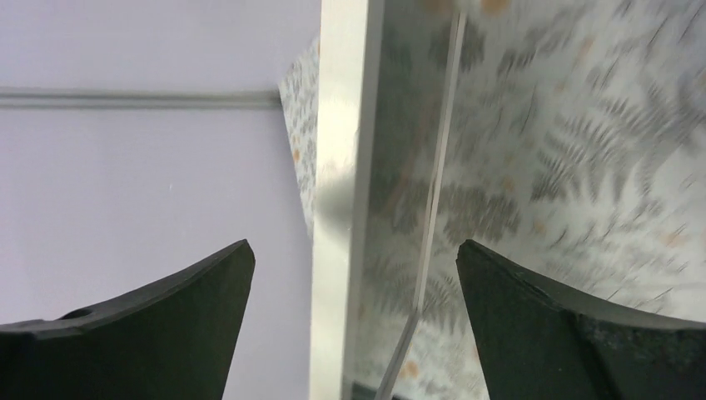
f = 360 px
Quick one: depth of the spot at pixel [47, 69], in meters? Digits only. 0.622
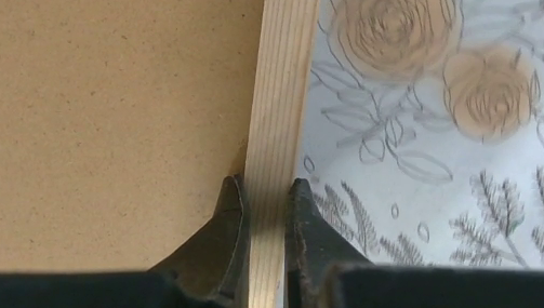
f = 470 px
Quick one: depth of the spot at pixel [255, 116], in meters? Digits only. 0.143
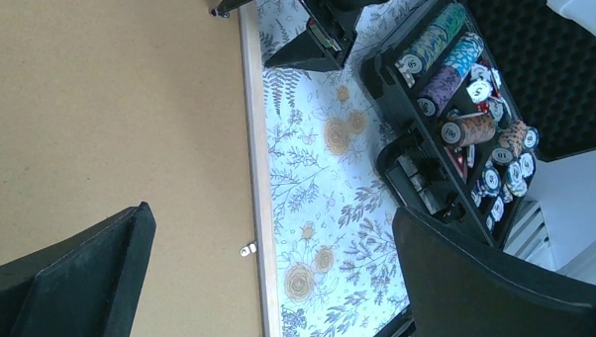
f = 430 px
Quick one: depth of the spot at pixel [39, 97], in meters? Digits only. 0.308
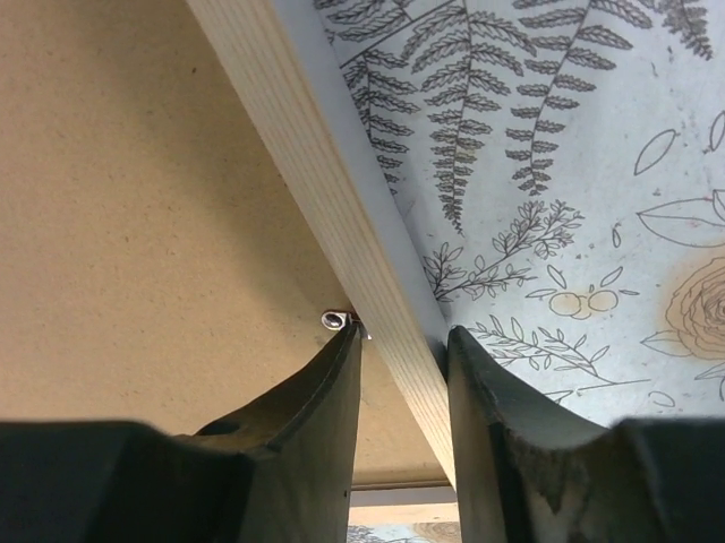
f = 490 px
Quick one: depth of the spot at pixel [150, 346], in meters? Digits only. 0.178
